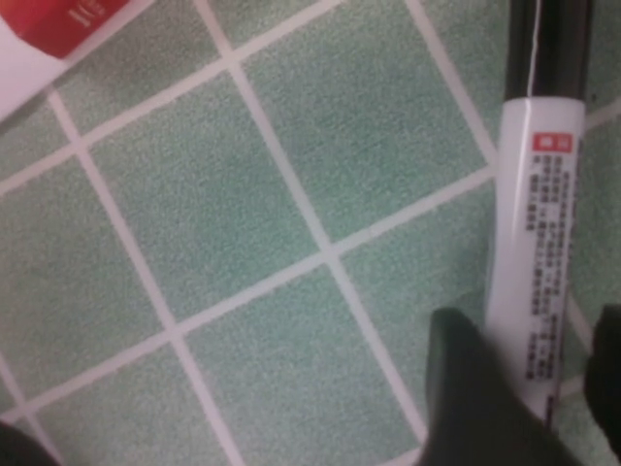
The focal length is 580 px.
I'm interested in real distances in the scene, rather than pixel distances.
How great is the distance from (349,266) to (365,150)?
1.01 inches

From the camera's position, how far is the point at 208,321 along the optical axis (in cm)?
13.4

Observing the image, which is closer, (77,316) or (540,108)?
(540,108)

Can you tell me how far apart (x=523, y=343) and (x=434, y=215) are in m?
0.033

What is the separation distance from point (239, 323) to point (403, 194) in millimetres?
47

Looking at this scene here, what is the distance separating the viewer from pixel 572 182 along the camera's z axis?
4.31 inches

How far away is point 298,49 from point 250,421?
0.084 meters

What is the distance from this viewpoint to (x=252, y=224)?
13.2 cm

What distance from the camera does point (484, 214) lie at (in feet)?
0.415

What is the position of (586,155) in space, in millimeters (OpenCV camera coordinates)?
(59, -17, 123)

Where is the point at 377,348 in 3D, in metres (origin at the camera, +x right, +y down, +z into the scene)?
(0.017, 0.024, 0.130)

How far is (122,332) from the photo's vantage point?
13.6 centimetres

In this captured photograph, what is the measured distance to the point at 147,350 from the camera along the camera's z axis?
13.5 cm

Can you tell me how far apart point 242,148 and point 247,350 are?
0.151 ft

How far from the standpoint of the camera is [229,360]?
5.26 inches

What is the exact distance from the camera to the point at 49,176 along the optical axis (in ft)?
0.446

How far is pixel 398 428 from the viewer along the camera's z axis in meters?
0.130

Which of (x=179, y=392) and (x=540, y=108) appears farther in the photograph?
(x=179, y=392)

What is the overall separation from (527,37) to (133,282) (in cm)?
9.7

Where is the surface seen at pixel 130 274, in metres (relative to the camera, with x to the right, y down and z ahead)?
(-0.040, 0.008, 0.135)
